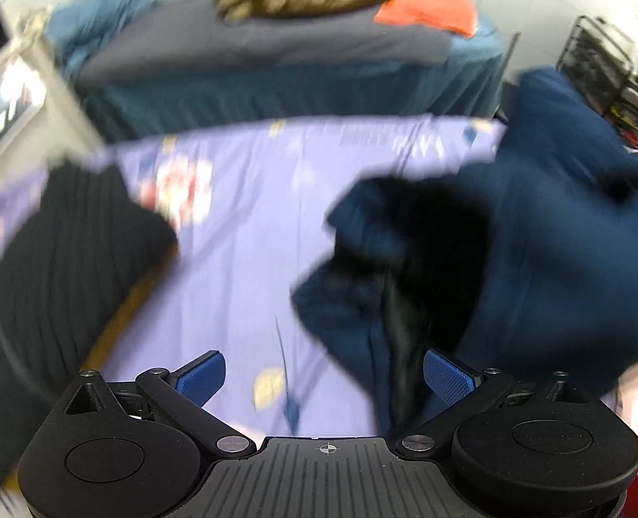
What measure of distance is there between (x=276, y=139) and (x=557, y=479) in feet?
1.826

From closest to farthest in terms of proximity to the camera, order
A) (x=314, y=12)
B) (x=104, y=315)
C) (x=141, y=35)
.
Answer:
1. (x=104, y=315)
2. (x=314, y=12)
3. (x=141, y=35)

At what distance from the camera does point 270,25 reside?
0.748 m

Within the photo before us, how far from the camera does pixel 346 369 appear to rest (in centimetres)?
33.2

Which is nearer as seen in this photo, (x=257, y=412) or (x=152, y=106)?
(x=257, y=412)

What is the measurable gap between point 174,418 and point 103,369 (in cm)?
38.6

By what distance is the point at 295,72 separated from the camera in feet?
2.586

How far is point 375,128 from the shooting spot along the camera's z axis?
52.3 cm

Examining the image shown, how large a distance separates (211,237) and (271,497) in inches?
16.55

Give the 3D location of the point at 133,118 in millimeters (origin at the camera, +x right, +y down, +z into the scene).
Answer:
(-769, -596, 1054)

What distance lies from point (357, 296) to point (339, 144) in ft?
0.928

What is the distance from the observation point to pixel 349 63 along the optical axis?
2.335 ft

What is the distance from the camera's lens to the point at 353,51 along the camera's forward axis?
684mm

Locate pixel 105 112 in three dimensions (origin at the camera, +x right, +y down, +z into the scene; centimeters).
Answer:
(-91.5, -64.7, 102.0)

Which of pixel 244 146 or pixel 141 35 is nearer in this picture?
pixel 244 146

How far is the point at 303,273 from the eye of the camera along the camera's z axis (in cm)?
39.8

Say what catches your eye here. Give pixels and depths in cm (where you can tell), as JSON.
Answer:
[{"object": "teal-skirted bed", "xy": [271, 86], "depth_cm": 85.3}, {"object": "wire rack", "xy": [601, 65]}, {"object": "large navy blue garment", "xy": [546, 242]}, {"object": "purple floral sheet", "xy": [250, 226], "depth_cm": 43.6}, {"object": "folded black ribbed garment", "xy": [60, 285], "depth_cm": 27.6}]

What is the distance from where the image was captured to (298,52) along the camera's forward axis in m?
0.729
